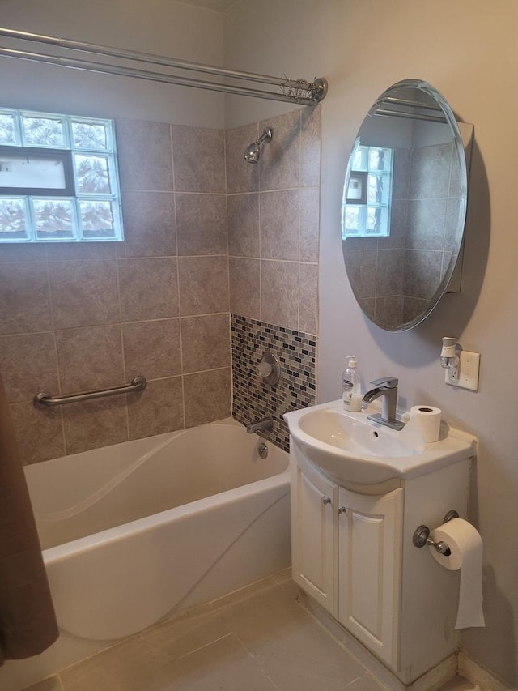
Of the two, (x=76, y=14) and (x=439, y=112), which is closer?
(x=439, y=112)

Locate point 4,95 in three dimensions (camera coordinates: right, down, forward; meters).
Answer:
(-1.09, -1.07, 2.11)

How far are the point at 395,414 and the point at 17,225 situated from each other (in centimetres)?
184

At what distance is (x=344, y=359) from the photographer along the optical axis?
206 cm

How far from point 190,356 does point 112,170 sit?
1.04m

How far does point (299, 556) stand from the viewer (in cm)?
194

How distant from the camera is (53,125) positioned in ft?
7.39

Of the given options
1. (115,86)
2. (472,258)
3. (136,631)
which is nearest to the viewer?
(472,258)

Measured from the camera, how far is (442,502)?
1538mm

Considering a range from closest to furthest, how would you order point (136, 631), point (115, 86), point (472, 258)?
point (472, 258), point (136, 631), point (115, 86)

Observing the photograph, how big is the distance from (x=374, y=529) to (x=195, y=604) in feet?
3.13

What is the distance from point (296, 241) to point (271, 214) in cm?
24

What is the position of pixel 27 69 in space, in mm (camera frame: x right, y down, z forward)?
(-999, -1194, 2129)

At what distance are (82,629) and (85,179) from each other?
1.92 meters

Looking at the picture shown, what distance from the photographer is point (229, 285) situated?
2.83 m

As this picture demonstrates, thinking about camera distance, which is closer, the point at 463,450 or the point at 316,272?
the point at 463,450

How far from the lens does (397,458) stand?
1.45m

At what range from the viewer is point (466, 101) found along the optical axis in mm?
1446

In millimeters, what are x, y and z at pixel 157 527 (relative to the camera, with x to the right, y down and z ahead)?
(-387, 693, 1873)

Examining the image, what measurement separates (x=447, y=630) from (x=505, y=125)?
5.25 feet

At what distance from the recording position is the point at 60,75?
2197 mm

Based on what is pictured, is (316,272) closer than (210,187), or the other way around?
(316,272)

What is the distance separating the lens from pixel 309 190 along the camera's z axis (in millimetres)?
2125
